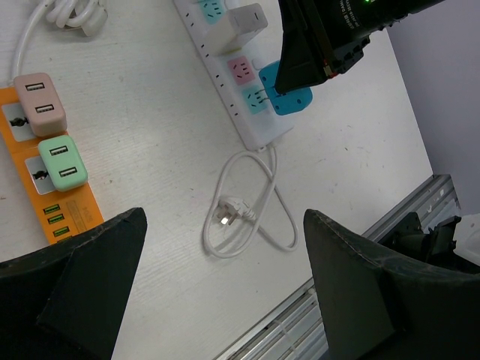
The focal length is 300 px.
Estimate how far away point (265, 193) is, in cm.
42.5
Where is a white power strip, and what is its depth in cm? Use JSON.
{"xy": [233, 105], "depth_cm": 38.9}
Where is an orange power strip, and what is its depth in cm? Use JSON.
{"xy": [30, 188], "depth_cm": 25.5}
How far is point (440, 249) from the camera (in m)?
0.460
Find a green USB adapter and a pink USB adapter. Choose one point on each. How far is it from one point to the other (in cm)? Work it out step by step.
Green USB adapter: pixel (62, 160), depth: about 23.0 cm
Pink USB adapter: pixel (40, 101), depth: about 22.6 cm
Offset in the image plane: about 4.8 cm
Depth offset = 23.0 - 22.6 = 0.4 cm
Total distance = sqrt(offset in the image plane^2 + depth offset^2) = sqrt(4.8^2 + 0.4^2) = 4.8 cm
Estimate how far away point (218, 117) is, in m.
0.398
